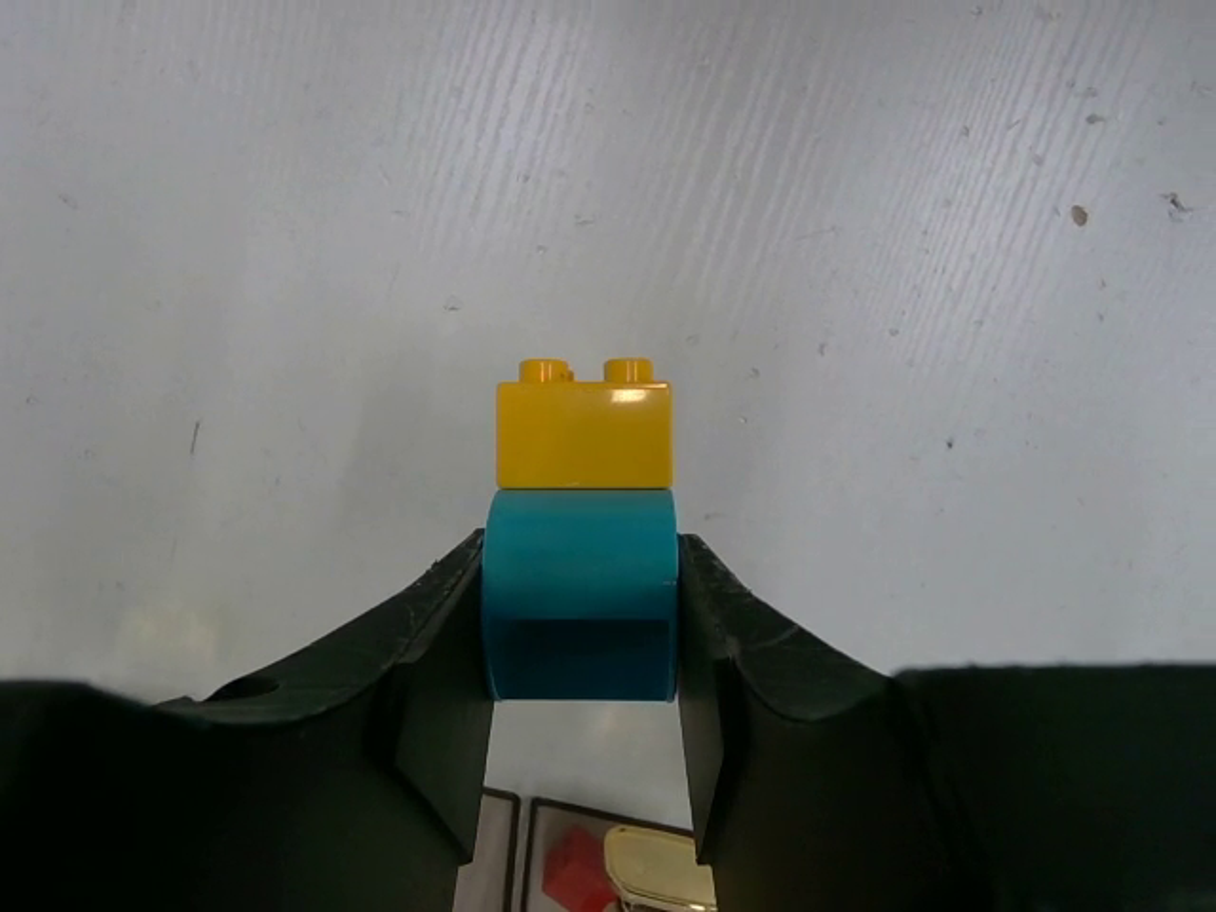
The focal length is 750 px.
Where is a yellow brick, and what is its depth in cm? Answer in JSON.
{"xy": [567, 432], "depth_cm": 13.4}
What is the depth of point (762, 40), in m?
0.189
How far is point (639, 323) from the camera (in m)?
0.205
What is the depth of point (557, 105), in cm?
19.0
